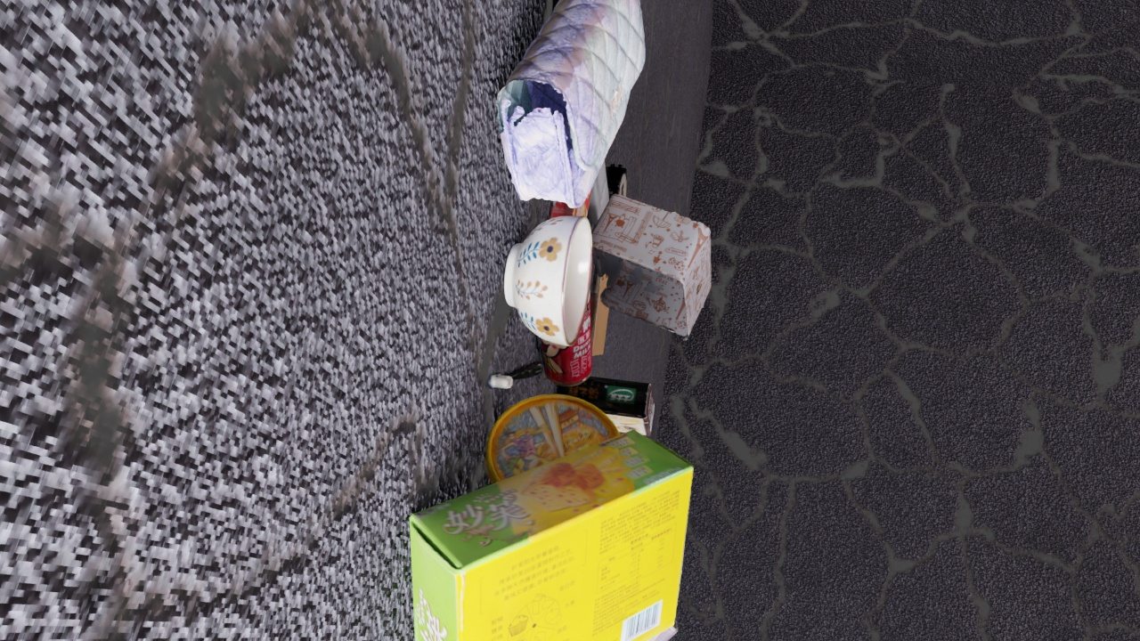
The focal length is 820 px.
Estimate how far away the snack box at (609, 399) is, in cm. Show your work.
Edges: (556, 391), (653, 403)
Real span across the line of sight ≈ 12.0 cm
Span in pixels = √((653 − 556)² + (403 − 391)²) = 98 px
Depth = focal length × real span ÷ span in pixels = 820 × 12.0 ÷ 98 = 100.4 cm
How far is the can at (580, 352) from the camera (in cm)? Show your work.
Edges: (589, 294), (558, 385)
Real span across the line of sight ≈ 9.9 cm
Span in pixels = √((589 − 558)² + (385 − 294)²) = 96 px
Depth = focal length × real span ÷ span in pixels = 820 × 9.9 ÷ 96 = 84.6 cm
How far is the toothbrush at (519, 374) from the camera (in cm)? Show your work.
Edges: (488, 385), (543, 368)
Real span across the line of sight ≈ 5.5 cm
Span in pixels = √((543 − 488)² + (385 − 368)²) = 58 px
Depth = focal length × real span ÷ span in pixels = 820 × 5.5 ÷ 58 = 77.8 cm
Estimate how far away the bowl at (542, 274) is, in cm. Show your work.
Edges: (561, 216), (549, 344)
Real span across the line of sight ≈ 11.3 cm
Span in pixels = √((561 − 549)² + (344 − 216)²) = 129 px
Depth = focal length × real span ÷ span in pixels = 820 × 11.3 ÷ 129 = 71.8 cm
